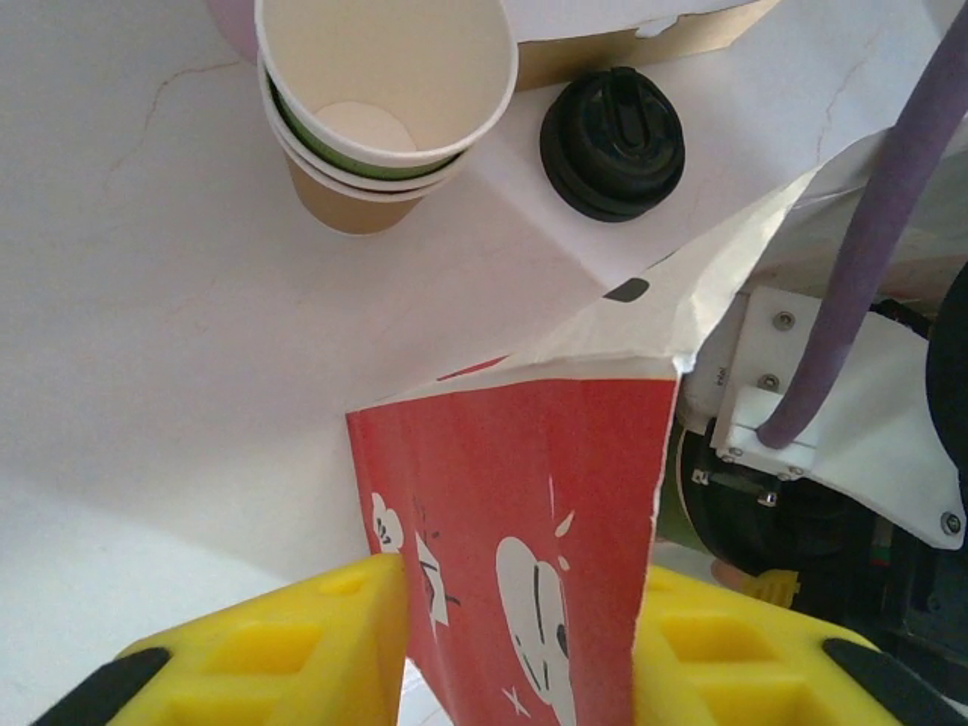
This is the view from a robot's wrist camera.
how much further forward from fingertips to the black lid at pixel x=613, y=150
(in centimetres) Around 28.9 cm to go.
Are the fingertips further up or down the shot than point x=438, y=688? The fingertips are further up in the shot.
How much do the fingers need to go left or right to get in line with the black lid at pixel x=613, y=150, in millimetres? Best guess: 70 mm to the right.
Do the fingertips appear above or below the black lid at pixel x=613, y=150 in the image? The fingertips appear below the black lid at pixel x=613, y=150 in the image.
